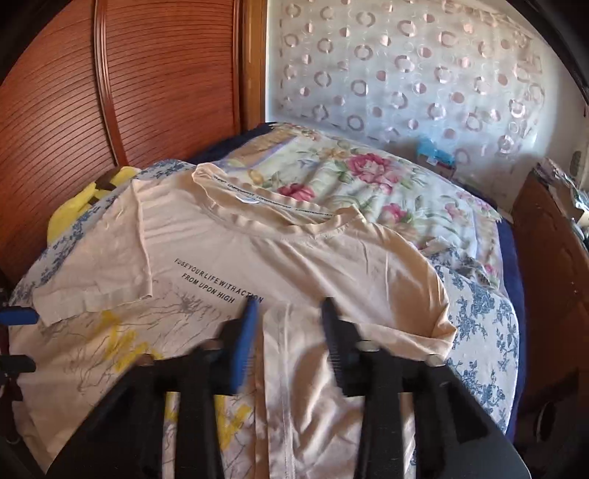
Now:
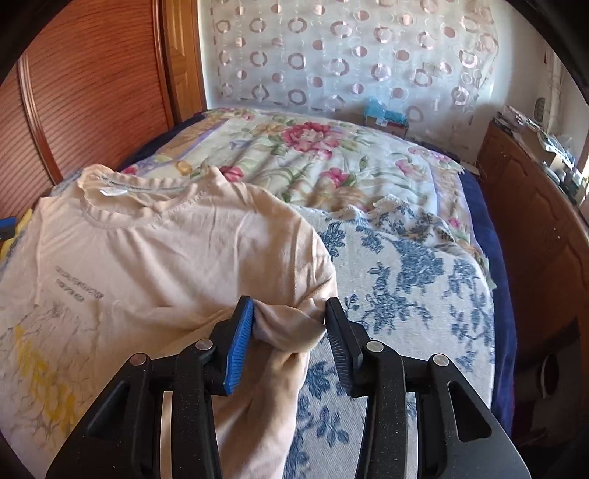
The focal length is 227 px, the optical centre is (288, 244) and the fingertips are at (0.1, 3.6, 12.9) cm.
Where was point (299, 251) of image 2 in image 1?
[430, 284]
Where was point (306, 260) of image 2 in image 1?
[435, 291]
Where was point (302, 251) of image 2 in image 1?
[431, 285]
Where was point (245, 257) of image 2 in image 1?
[393, 284]
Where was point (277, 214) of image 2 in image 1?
[410, 256]
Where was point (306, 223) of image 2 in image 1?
[430, 266]
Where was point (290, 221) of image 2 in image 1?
[421, 262]
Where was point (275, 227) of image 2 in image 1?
[412, 265]
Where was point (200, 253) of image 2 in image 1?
[361, 277]
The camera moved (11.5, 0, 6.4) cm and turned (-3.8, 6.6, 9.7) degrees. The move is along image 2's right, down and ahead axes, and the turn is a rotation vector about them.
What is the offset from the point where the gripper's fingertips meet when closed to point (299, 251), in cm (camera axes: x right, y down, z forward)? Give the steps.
Match in image 1: (430, 284)
Lens distortion: too large to triangulate
Depth by eye ≈ 14.3 cm
Right of the camera = (x - centre x) × depth / focal length = (299 - 288) × 14.3 / 227 = 0.7 cm
Down from the camera = (y - centre y) × depth / focal length = (251 - 244) × 14.3 / 227 = 0.4 cm
Offset = (right, down, depth) - fingertips = (0.7, 0.4, 14.3) - (0.1, 3.6, 12.9) = (0.6, -3.2, 1.4) cm
Between the fingers? no
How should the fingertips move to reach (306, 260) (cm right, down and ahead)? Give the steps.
Match in image 1: (435, 291)
Lens distortion: too large to triangulate
Depth by eye ≈ 13.7 cm
Right of the camera = (x - centre x) × depth / focal length = (306 - 288) × 13.7 / 227 = 1.1 cm
Down from the camera = (y - centre y) × depth / focal length = (260 - 244) × 13.7 / 227 = 1.0 cm
Offset = (right, down, depth) - fingertips = (1.1, 1.0, 13.7) - (0.1, 3.6, 12.9) = (1.0, -2.6, 0.8) cm
Between the fingers? no
